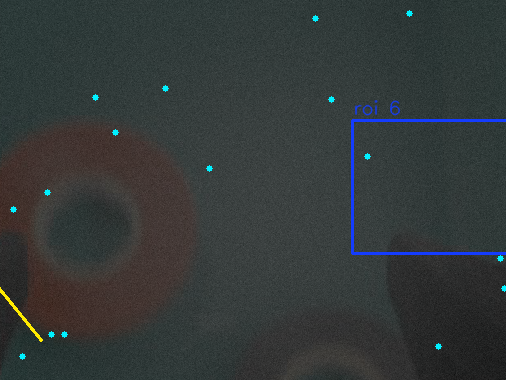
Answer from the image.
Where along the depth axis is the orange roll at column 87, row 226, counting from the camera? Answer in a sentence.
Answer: The camera is separated from the orange roll at column 87, row 226 by 14.7 inches.
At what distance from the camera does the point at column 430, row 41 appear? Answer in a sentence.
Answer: The camera sees the point at column 430, row 41 at a depth of 16.0 inches.
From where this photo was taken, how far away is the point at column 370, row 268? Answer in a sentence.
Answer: From the lens, the point at column 370, row 268 is about 14.8 inches away.
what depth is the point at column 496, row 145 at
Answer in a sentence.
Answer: Looking through the camera, the point at column 496, row 145 is about 15.5 inches away.
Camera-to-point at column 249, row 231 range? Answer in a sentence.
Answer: The camera's distance to the point at column 249, row 231 comes out to 14.9 inches.
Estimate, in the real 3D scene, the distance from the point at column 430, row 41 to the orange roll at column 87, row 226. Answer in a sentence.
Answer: The estimated distance from the orange roll at column 87, row 226 to the point at column 430, row 41 is 5.9 inches.
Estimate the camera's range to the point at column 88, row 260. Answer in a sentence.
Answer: Relative to the camera, the point at column 88, row 260 sits at a depth of 14.6 inches.
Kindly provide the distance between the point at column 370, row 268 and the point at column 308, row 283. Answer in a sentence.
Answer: Between the point at column 370, row 268 and the point at column 308, row 283, the distance is 0.9 inches.
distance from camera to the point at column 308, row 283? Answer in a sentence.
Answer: Along the camera's viewing axis, the point at column 308, row 283 is 14.7 inches out.
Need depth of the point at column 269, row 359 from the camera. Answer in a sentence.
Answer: From the viewpoint of this photo, the point at column 269, row 359 is 13.6 inches away.
